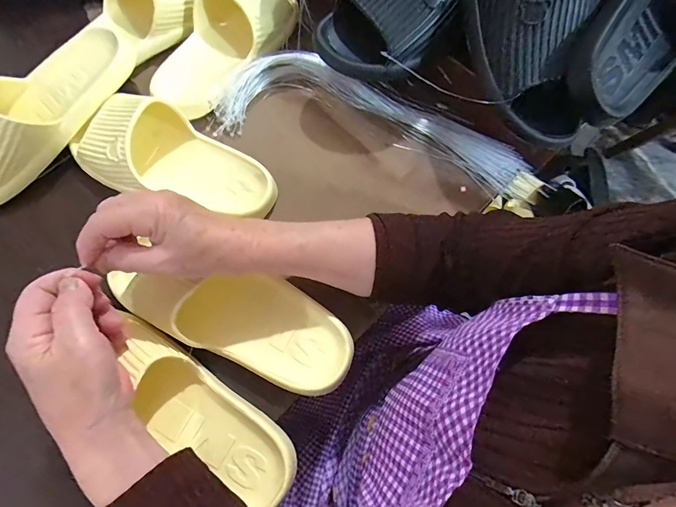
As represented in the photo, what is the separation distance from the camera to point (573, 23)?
337mm

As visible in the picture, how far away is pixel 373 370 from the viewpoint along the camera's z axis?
0.541 metres

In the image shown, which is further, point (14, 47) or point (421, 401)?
point (14, 47)

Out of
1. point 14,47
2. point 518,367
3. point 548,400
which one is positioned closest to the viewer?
point 548,400

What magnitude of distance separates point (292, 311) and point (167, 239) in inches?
5.39

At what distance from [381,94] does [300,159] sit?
0.436 feet

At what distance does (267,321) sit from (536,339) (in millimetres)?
231

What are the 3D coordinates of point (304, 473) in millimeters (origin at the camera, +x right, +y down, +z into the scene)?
(-44, 295, 507)

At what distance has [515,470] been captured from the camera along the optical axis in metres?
0.193

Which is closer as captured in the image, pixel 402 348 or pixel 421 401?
pixel 421 401

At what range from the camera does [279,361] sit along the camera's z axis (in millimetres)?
352

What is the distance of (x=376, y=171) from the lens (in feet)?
1.463

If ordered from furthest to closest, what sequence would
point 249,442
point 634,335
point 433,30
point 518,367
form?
point 433,30 → point 249,442 → point 518,367 → point 634,335

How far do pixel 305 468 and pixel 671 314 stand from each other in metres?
0.475

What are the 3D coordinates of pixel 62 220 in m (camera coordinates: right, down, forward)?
(-0.306, -0.037, 0.420)

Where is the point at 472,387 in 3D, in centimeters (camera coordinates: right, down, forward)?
(8.0, 8.0, 22.5)

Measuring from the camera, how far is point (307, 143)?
0.459 m

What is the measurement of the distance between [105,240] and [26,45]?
0.434m

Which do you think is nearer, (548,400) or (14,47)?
(548,400)

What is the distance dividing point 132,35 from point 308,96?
0.245 metres

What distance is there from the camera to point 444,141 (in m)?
0.454

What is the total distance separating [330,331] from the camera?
0.366 m

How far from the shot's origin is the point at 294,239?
32.1 cm
